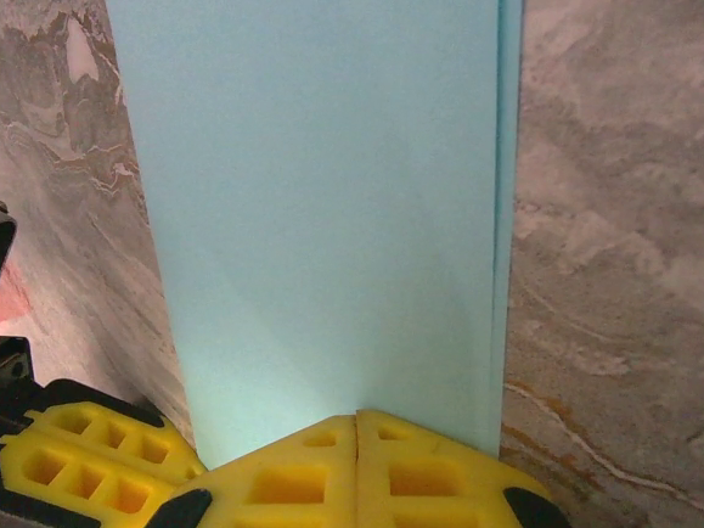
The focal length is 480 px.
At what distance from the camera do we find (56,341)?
0.781ft

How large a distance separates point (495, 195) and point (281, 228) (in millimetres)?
47

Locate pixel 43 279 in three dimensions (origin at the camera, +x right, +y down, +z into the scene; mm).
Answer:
(-148, 7, 227)

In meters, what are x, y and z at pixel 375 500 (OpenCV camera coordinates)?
(0.003, 0.031, 0.062)

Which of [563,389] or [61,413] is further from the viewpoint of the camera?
[61,413]

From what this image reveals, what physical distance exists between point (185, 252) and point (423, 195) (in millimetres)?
77

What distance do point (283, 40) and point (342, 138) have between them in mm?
21

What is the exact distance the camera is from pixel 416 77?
0.223 ft

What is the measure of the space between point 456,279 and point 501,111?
0.025 metres

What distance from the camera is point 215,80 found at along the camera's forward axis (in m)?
0.099

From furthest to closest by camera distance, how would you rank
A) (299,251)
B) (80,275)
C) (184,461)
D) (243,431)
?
1. (80,275)
2. (184,461)
3. (243,431)
4. (299,251)

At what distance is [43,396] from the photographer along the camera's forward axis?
5.87 inches

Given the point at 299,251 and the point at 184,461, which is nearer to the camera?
the point at 299,251

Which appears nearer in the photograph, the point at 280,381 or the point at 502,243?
the point at 502,243

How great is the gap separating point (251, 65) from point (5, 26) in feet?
0.488

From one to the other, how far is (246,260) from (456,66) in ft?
0.209

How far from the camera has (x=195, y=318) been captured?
13.1 cm

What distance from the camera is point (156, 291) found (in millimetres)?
144

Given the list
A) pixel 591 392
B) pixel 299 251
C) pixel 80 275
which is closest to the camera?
pixel 591 392

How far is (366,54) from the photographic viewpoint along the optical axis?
73 mm

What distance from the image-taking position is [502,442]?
74mm

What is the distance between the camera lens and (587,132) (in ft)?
0.181

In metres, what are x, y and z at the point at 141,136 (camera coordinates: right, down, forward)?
(-0.056, -0.034, 0.126)
